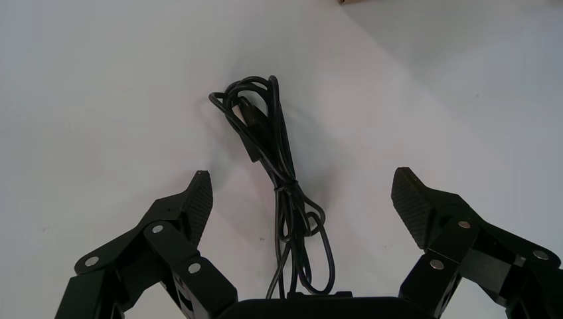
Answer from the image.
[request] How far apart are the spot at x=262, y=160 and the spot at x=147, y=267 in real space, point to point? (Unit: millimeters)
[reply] Straight line: 99mm.
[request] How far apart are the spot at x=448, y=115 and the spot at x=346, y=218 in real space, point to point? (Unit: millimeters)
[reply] Straight line: 130mm.
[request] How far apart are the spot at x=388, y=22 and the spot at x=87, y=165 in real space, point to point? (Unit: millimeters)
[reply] Straight line: 229mm.
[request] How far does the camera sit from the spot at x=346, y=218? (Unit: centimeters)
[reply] I'd estimate 22.3cm.
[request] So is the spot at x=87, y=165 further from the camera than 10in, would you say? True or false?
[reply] False
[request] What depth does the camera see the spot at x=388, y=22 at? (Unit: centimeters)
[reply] Approximately 22.4cm.
